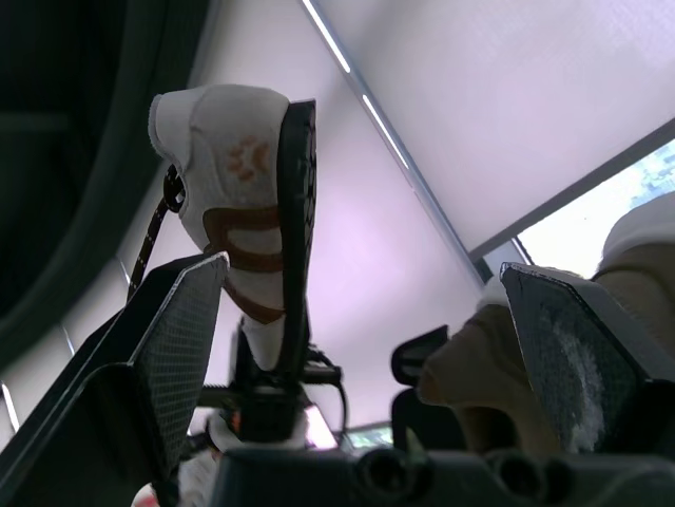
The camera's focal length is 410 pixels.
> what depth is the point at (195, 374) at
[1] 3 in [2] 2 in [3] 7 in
[1] 3 in
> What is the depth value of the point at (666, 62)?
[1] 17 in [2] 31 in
[2] 31 in
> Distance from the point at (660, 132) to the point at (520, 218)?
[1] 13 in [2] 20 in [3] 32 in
[1] 13 in
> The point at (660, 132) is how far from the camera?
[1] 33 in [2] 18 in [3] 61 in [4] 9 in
[1] 33 in
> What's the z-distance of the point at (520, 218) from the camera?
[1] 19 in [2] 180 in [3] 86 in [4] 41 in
[4] 41 in
